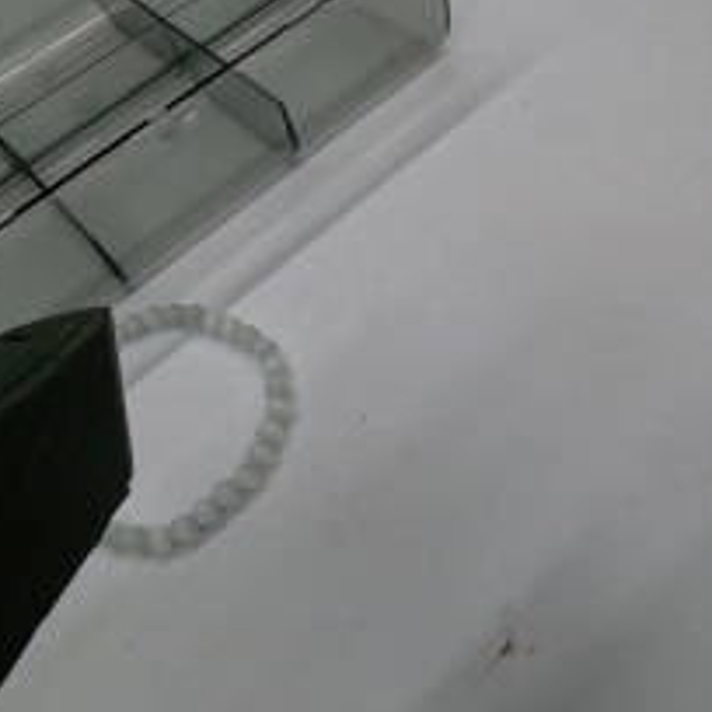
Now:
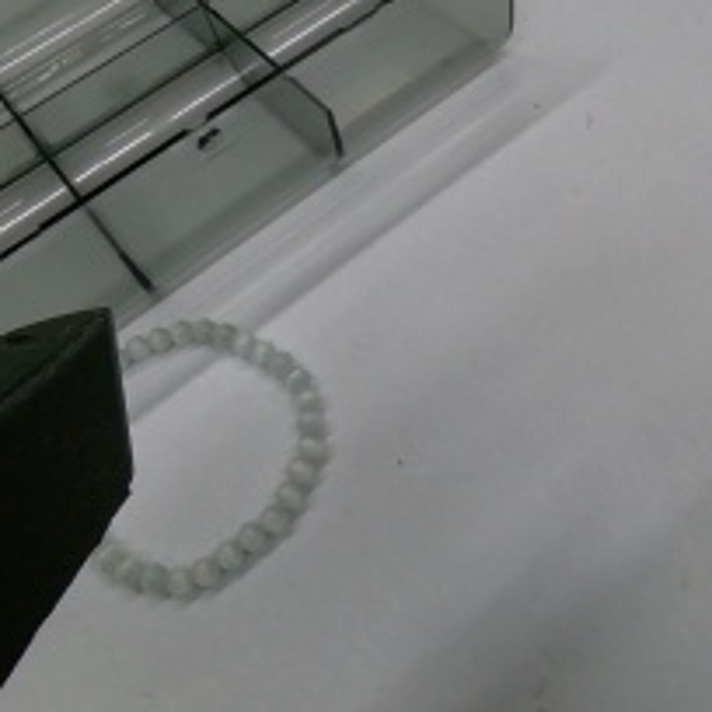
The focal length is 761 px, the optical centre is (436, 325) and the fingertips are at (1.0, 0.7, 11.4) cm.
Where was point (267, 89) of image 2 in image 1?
[216, 84]
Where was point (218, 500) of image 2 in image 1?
[193, 464]
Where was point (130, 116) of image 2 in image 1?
[96, 128]
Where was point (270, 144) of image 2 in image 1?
[227, 140]
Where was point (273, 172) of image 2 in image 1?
[234, 170]
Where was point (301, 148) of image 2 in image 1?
[258, 145]
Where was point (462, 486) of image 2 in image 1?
[424, 434]
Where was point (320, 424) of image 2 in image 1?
[288, 388]
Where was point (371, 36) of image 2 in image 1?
[315, 35]
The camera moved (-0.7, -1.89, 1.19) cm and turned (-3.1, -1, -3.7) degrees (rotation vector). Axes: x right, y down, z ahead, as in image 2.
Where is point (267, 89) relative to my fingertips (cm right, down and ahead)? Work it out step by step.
Match in image 1: (216, 84)
Lens distortion: small
With the camera's turn undone = (216, 84) rotated by (3.1, 1, 3.7) degrees = (244, 26)
Shift in y = 26 - 89 = -63 px
Pixels from centre = 26 - 325 = -299 px
Depth = (focal length · move down - pixels from centre · move ahead) / shift = (761 · (-1.89) - (-299) · 1.19) / (-63) = (-1438.29 - (-355.81)) / (-63) = -1082.48 / (-63) = 17.2 cm
Right of the camera = (x - centre x) · depth / focal length = (267 - 436) · 17.2 / 761 = -3.8 cm
Down from the camera = (y - centre y) · depth / focal length = (89 - 325) · 17.2 / 761 = -5.3 cm
Offset = (right, down, depth) - fingertips = (-3.8, -5.3, 17.2) - (1.0, 0.7, 11.4) = (-4.8, -6.0, 5.8) cm
Between the fingers? no
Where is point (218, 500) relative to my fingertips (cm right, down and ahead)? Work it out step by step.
Match in image 1: (193, 464)
Lens distortion: small
With the camera's turn undone = (193, 464) rotated by (3.1, 1, 3.7) degrees = (202, 406)
Shift in y = 406 - 500 = -94 px
Pixels from centre = 406 - 325 = 81 px
Depth = (focal length · move down - pixels from centre · move ahead) / shift = (761 · (-1.89) - 81 · 1.19) / (-94) = (-1438.29 - 96.39) / (-94) = -1534.68 / (-94) = 16.3 cm
Right of the camera = (x - centre x) · depth / focal length = (218 - 436) · 16.3 / 761 = -4.7 cm
Down from the camera = (y - centre y) · depth / focal length = (500 - 325) · 16.3 / 761 = 3.7 cm
Offset = (right, down, depth) - fingertips = (-4.7, 3.7, 16.3) - (1.0, 0.7, 11.4) = (-5.7, 3.0, 4.9) cm
Between the fingers? no
